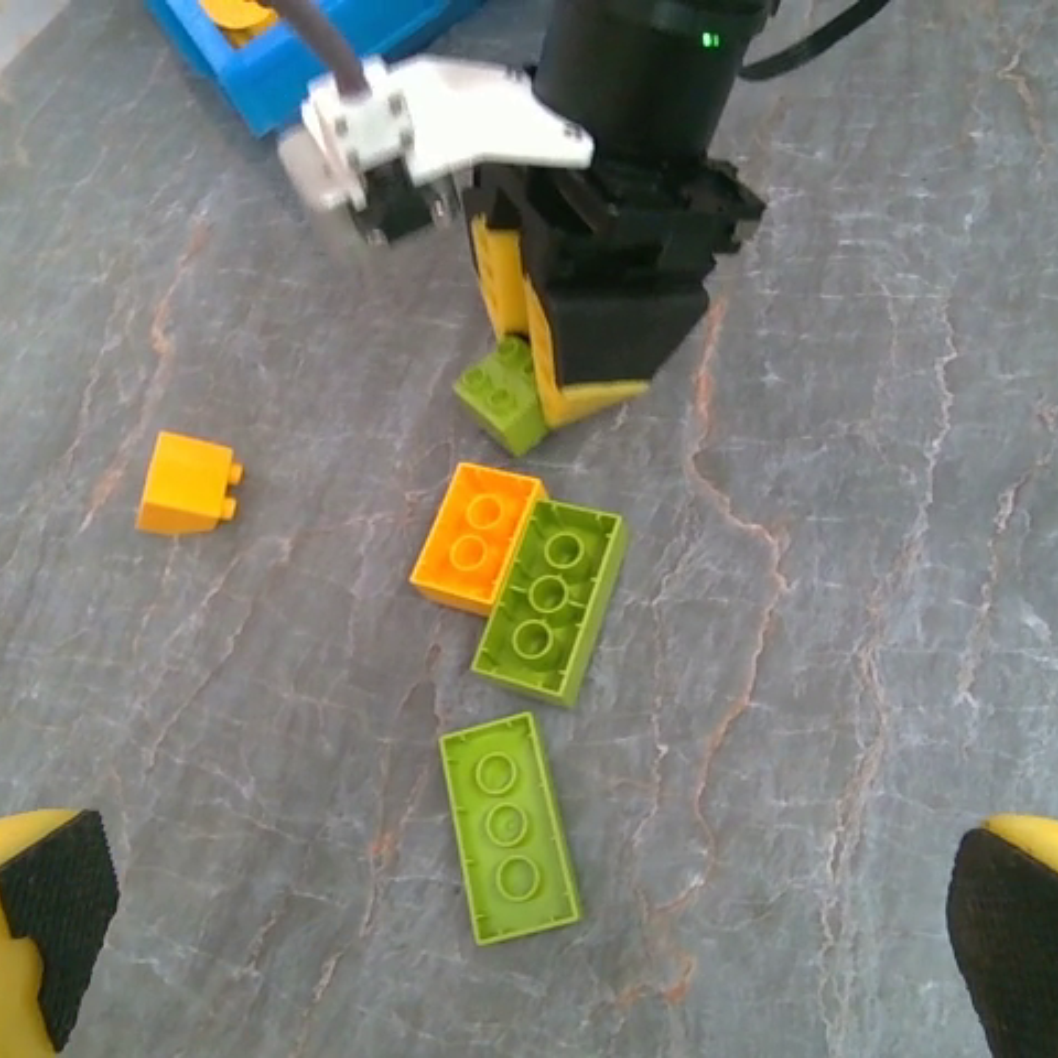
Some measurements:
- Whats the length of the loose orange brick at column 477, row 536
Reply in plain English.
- 2.0 in.
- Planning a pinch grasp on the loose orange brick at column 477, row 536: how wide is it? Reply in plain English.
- I'd say 1.2 in.
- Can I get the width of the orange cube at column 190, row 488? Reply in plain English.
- About 1.3 in, judging by the image.
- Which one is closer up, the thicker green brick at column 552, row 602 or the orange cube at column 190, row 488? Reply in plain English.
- the thicker green brick
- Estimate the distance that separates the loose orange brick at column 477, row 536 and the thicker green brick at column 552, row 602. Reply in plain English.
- 1.4 in
